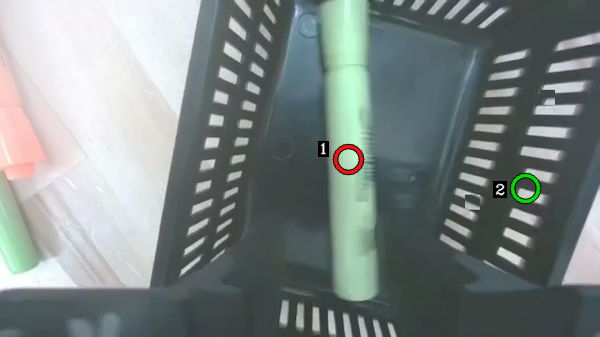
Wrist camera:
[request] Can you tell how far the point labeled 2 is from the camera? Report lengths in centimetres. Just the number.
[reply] 10.0
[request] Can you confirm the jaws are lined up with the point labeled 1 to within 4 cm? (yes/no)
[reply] yes
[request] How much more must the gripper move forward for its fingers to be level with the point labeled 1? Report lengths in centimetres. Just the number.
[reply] 2.2
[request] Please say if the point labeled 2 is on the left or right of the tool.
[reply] right
